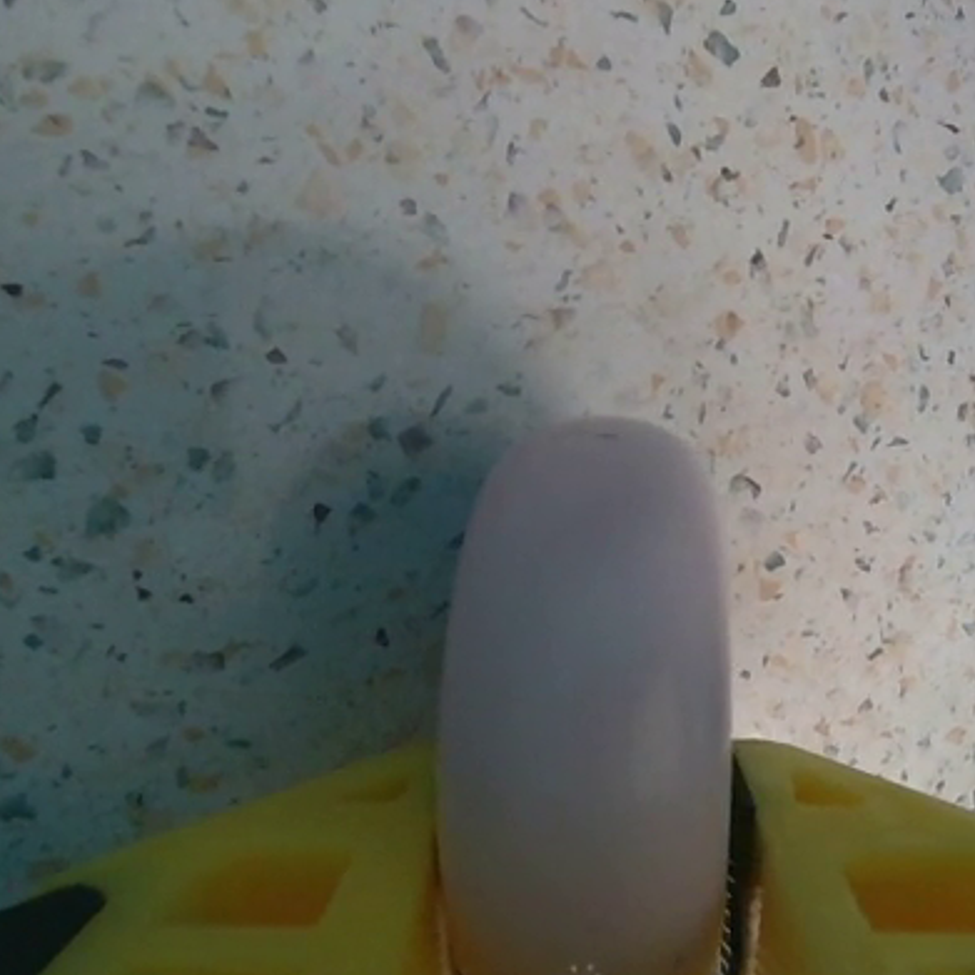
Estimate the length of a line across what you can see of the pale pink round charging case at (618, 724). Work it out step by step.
True size ≈ 2.0 cm
Edges: (437, 724), (729, 724)
Apparent size = 729 - 437 = 292 px
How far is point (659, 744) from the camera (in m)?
0.060
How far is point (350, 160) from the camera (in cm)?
9.5
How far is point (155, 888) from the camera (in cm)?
6.1
